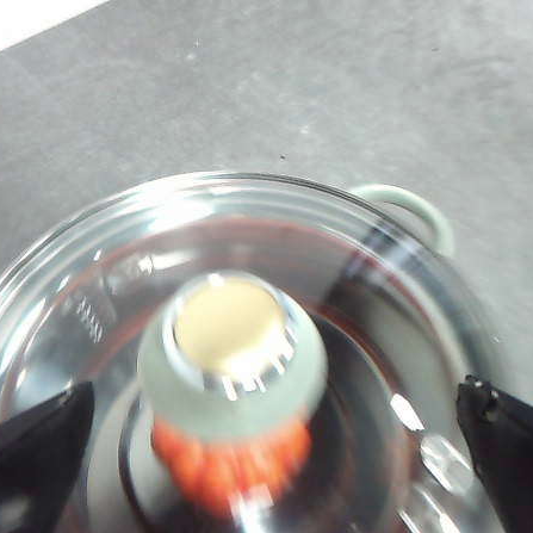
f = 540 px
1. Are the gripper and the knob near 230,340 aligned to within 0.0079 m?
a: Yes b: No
b
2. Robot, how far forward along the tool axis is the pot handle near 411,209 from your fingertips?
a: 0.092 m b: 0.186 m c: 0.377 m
b
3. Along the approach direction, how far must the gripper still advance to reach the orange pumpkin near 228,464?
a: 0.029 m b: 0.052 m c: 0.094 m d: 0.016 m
c
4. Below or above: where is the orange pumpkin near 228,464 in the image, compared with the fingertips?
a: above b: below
b
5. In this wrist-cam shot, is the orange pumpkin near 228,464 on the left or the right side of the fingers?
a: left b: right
a
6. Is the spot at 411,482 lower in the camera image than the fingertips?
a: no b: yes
b
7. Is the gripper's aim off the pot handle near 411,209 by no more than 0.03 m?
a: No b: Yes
a
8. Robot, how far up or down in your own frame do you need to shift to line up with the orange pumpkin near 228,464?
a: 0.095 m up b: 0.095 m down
b
